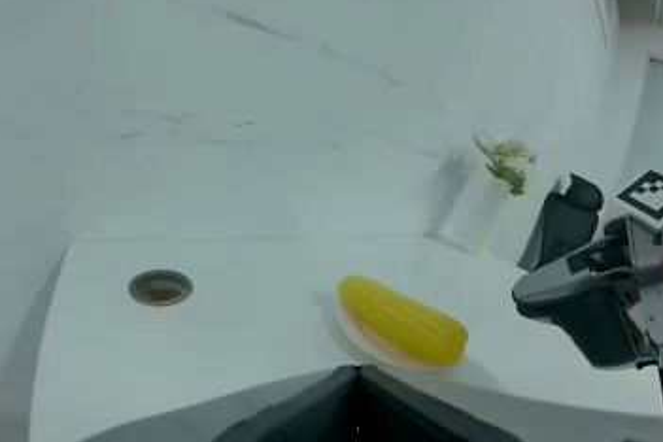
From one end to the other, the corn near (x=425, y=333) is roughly 15 cm.
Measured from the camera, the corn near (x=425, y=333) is 27 cm away.
